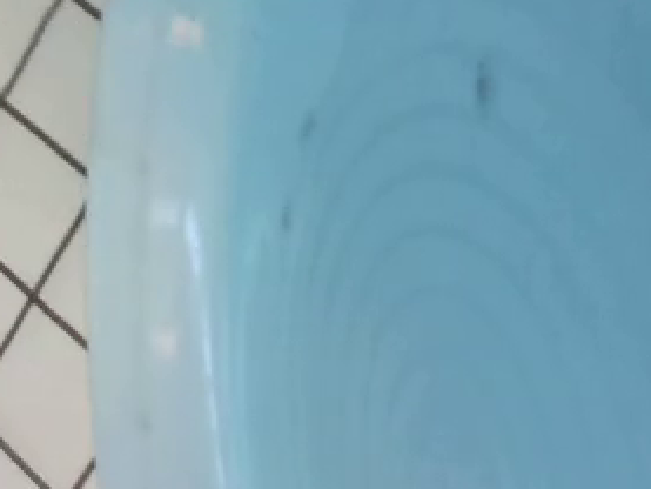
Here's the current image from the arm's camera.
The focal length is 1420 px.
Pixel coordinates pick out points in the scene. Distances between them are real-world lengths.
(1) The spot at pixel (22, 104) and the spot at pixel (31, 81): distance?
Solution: 0.008 metres.
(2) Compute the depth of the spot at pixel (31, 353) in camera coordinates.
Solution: 0.458 metres.
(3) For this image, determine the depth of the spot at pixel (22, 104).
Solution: 0.471 metres.
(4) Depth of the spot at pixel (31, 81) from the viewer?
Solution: 0.471 metres.
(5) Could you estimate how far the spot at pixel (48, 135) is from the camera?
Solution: 0.464 metres.
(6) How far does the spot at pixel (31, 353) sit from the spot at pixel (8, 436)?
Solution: 0.028 metres.
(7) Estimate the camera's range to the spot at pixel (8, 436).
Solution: 0.458 metres.
